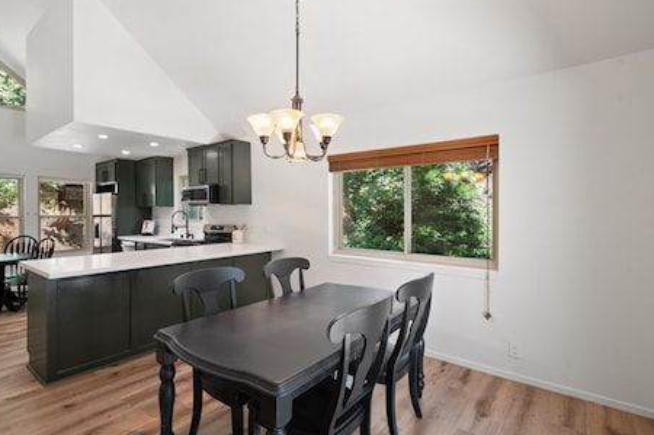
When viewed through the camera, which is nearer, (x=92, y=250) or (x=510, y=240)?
(x=510, y=240)

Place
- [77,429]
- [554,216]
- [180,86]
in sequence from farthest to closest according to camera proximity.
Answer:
[180,86]
[554,216]
[77,429]

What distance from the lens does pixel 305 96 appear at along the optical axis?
149 inches

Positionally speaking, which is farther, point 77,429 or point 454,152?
point 454,152

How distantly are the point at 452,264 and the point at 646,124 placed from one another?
1657mm

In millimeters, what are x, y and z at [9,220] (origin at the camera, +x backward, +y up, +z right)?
(-5756, -41, -5217)

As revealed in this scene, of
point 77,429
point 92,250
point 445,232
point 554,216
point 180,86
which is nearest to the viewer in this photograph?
point 77,429

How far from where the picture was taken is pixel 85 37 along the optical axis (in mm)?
3437

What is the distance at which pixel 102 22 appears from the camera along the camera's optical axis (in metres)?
3.58

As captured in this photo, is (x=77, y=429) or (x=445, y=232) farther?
(x=445, y=232)

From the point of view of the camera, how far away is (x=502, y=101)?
297 centimetres

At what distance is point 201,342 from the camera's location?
1.73 metres

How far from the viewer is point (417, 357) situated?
2.54 m

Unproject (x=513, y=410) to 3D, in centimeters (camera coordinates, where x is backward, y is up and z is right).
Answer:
(-259, -127, 123)

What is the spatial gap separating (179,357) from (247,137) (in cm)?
355

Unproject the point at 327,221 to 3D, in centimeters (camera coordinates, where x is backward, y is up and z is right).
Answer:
(-411, -4, -1)

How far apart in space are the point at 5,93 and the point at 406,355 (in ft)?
23.5

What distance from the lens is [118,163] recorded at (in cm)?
616

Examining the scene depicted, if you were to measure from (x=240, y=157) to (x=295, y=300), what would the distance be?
277cm

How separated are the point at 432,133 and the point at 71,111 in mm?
3425

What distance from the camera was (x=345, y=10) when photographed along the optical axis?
2802mm

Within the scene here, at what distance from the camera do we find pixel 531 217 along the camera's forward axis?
290 centimetres

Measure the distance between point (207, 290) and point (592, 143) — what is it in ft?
9.13
